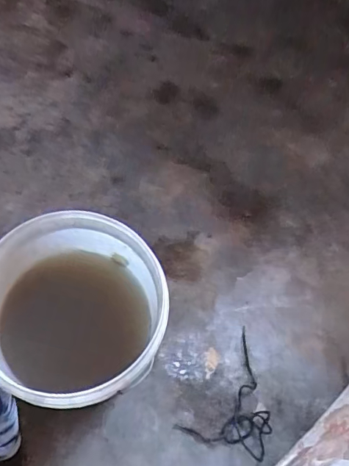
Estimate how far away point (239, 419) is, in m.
0.749
